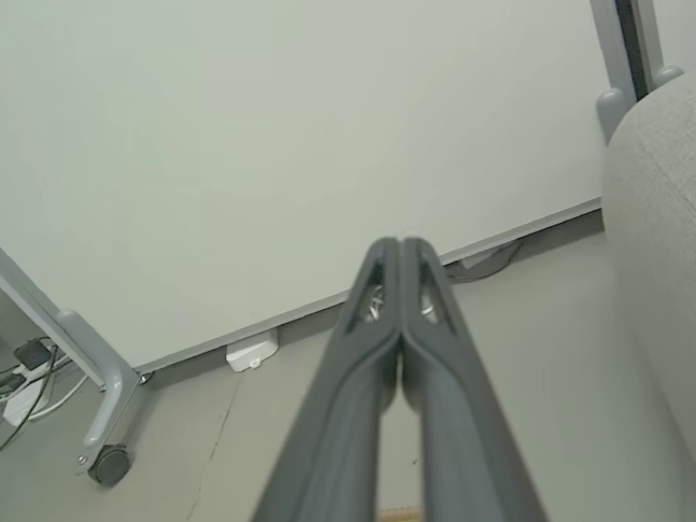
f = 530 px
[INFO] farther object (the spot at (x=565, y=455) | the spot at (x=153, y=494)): spot at (x=153, y=494)
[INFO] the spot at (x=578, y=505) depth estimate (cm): 54.2
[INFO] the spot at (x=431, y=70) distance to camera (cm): 68.6
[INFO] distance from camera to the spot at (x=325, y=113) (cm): 73.3
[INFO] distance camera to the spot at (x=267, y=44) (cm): 68.4
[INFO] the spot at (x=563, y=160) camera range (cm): 74.5
